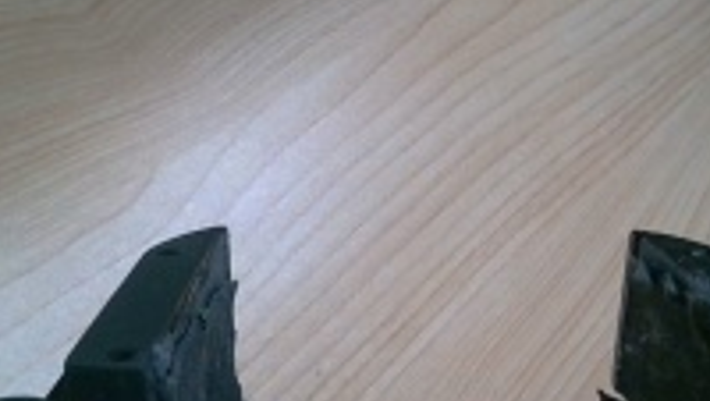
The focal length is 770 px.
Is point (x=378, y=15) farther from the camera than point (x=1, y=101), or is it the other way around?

Point (x=378, y=15)

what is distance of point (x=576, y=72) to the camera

About 11.2 in

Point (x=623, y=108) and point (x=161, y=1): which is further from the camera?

Point (x=623, y=108)

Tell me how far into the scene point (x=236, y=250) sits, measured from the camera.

About 7.6 in

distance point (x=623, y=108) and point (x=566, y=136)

About 1.4 in

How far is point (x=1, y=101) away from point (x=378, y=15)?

About 4.7 in

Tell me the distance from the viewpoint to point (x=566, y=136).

About 10.5 in

